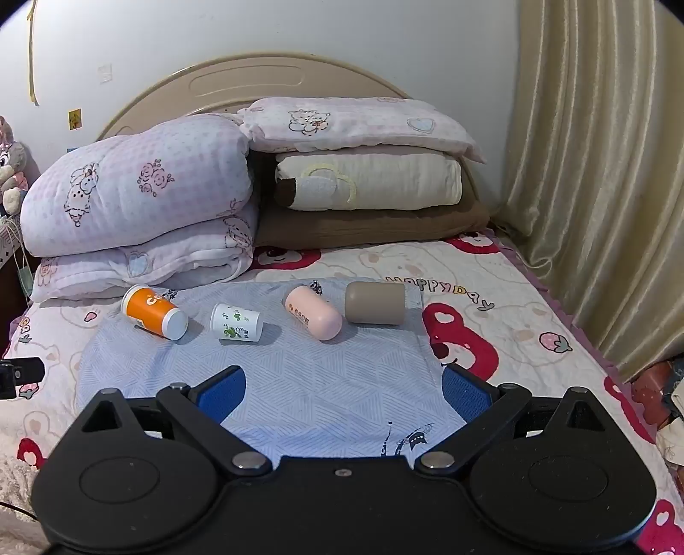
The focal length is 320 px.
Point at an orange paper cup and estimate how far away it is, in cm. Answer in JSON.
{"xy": [154, 312], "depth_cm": 51.3}
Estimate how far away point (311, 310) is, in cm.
53.8
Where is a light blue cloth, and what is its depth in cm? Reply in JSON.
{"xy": [299, 376], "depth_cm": 49.2}
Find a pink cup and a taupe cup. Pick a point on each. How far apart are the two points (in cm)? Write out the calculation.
Pink cup: pixel (313, 312), depth: about 53.4 cm
Taupe cup: pixel (375, 302), depth: about 54.7 cm
Gap in the image plane: about 10.6 cm
Depth gap = 54.7 - 53.4 = 1.3 cm
Total distance = sqrt(gap in the image plane^2 + depth gap^2) = sqrt(10.6^2 + 1.3^2) = 10.7 cm
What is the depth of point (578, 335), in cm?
56.4
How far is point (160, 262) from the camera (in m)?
0.64
